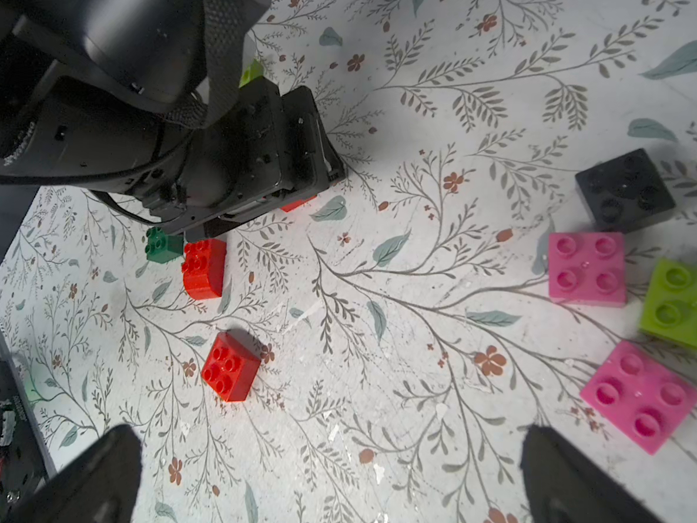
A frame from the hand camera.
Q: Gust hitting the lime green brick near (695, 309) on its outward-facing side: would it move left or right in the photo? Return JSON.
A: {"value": "left"}
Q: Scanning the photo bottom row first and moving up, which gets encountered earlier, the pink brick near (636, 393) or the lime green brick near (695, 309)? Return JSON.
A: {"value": "the pink brick"}
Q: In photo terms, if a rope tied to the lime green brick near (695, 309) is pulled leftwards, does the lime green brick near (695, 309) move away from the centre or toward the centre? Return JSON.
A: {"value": "toward the centre"}
